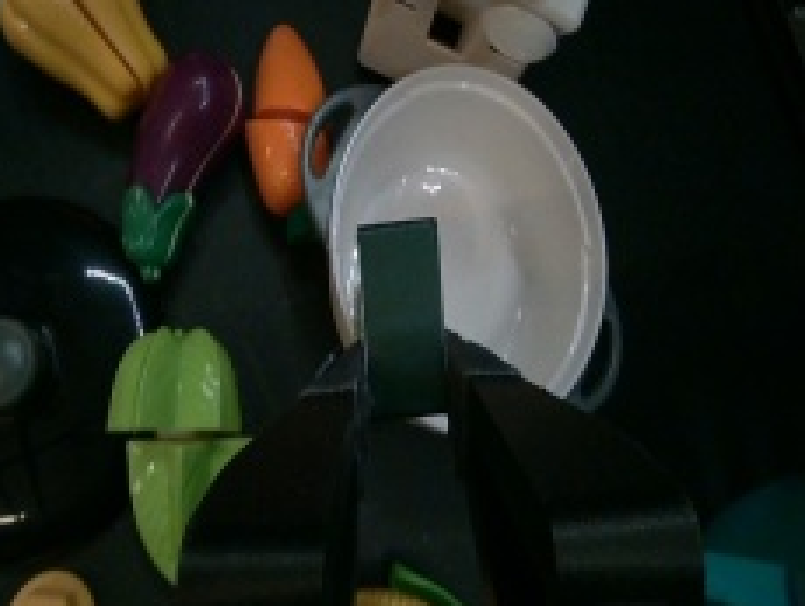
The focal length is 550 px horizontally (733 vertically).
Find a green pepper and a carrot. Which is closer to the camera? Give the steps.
Green pepper: pixel (176, 432), depth ~ 20.1 cm
Carrot: pixel (281, 120), depth ~ 24.4 cm
Depths: 20.1 < 24.4
Closer: green pepper
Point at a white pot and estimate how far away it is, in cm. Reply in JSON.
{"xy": [491, 187], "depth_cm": 24.7}
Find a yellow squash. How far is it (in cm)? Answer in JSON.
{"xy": [71, 12], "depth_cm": 21.6}
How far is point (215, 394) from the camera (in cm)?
20.7
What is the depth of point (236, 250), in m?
0.252
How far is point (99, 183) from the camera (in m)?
0.245
